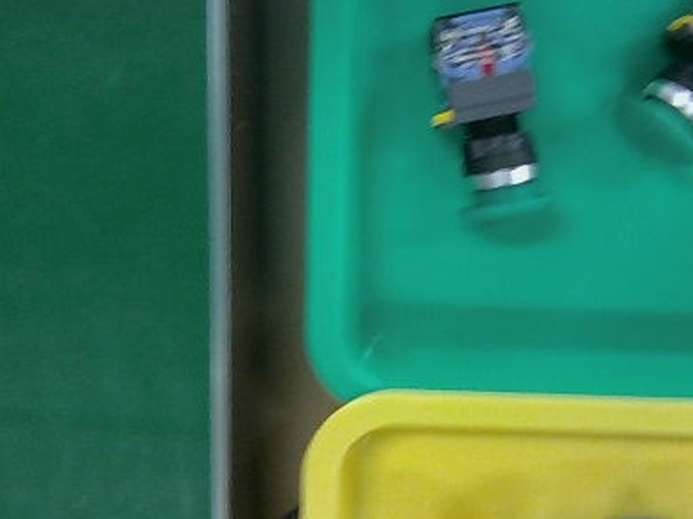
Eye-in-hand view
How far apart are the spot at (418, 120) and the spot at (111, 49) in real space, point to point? About 0.125 metres.
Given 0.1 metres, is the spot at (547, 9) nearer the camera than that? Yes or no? No.
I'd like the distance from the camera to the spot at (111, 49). About 0.262 metres.
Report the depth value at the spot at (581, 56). About 0.330 metres.
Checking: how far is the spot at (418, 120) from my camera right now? About 0.334 metres.
